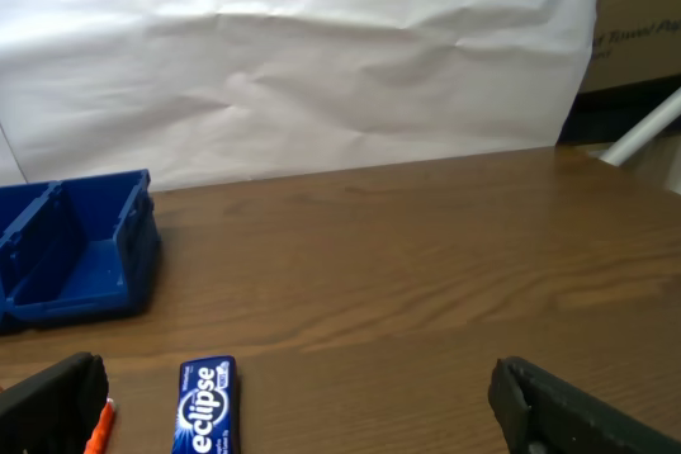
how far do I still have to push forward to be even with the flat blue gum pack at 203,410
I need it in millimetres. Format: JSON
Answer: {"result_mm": 100}
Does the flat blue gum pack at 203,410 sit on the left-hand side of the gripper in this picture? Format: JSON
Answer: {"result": true}
